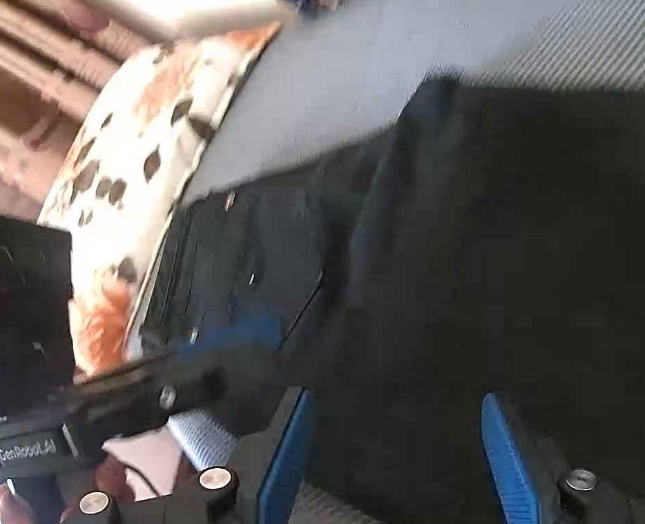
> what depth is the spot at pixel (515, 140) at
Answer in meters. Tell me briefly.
The camera is separated from the spot at pixel (515, 140) by 0.184 m.
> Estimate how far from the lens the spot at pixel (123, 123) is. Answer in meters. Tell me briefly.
The z-distance from the camera to the spot at pixel (123, 123) is 0.716 m.
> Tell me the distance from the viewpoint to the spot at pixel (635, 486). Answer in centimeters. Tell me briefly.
The spot at pixel (635, 486) lies at roughly 9.6 cm from the camera.
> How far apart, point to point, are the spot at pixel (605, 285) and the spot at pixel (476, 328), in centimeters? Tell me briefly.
The distance from the spot at pixel (605, 285) to the spot at pixel (476, 328) is 5.8 cm.
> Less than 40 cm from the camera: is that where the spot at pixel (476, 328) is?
Yes
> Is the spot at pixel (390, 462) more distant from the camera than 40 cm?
No
